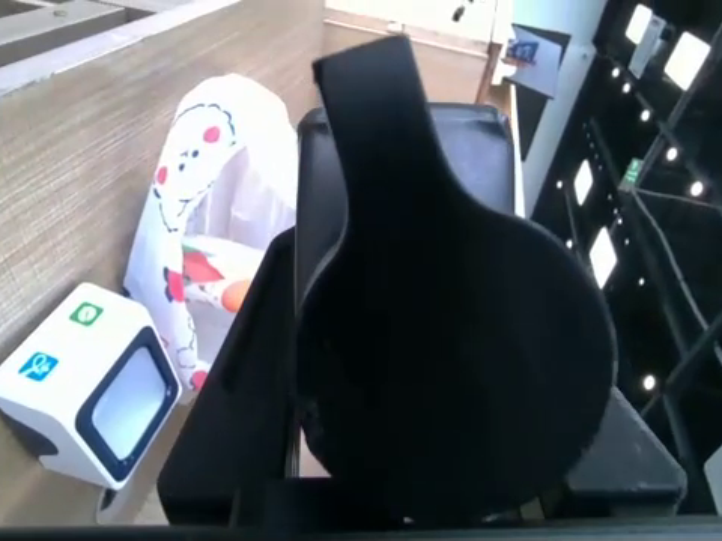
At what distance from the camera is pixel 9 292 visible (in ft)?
0.914

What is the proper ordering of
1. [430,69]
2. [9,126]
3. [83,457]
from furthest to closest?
[430,69]
[83,457]
[9,126]

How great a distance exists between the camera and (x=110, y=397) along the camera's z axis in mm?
310

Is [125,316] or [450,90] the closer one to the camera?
[125,316]

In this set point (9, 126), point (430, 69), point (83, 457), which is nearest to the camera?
point (9, 126)

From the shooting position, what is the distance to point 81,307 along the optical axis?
31.7 centimetres

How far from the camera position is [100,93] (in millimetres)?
307

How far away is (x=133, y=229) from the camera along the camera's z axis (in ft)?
1.263

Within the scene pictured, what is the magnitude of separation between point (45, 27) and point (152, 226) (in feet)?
0.613

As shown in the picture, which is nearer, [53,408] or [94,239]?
[53,408]

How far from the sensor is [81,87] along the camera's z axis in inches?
11.39

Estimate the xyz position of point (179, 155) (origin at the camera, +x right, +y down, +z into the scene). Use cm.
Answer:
(-13.1, -8.3, 34.8)

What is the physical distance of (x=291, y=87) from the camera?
2.172ft

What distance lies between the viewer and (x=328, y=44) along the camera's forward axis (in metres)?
0.758

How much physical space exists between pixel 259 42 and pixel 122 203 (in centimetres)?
26.0

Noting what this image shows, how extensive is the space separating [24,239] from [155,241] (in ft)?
0.298

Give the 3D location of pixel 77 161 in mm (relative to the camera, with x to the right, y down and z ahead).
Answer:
(-181, -70, 304)

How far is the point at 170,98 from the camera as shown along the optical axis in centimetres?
38.7

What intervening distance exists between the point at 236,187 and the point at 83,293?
226 mm

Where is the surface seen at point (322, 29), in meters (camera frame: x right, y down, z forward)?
(-0.058, -0.361, 0.728)

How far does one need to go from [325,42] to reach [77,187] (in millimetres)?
551

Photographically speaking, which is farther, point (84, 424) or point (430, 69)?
point (430, 69)
